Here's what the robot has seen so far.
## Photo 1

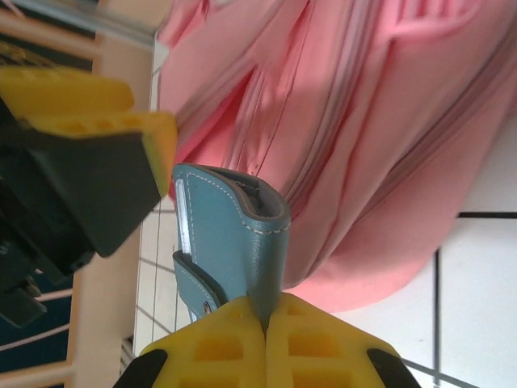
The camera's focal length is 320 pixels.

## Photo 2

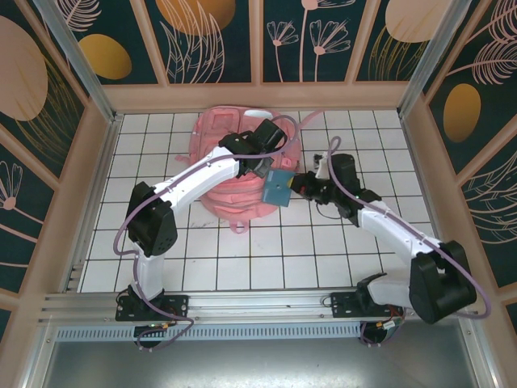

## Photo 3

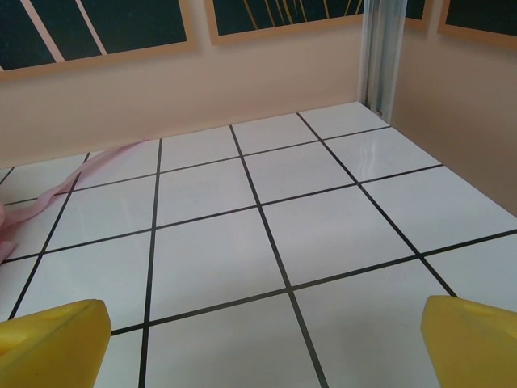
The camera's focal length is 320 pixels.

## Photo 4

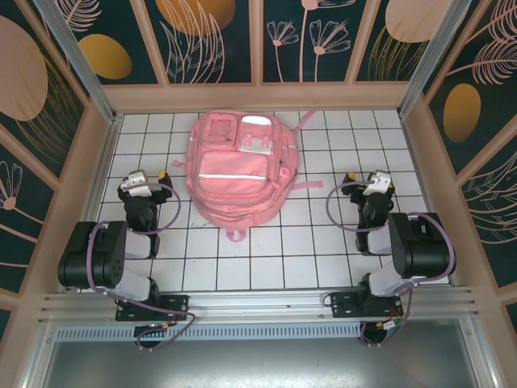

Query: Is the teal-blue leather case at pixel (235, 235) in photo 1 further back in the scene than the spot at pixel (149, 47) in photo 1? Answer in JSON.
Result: {"result": false}
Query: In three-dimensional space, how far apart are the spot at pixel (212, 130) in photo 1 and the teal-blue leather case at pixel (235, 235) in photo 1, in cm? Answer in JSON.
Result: {"result_cm": 14.0}
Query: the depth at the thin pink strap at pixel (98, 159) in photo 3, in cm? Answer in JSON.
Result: {"result_cm": 41.9}
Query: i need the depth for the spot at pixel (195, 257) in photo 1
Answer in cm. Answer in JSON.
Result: {"result_cm": 12.5}
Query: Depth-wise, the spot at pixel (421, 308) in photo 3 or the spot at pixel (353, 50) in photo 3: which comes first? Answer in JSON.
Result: {"result": "spot at pixel (421, 308) in photo 3"}
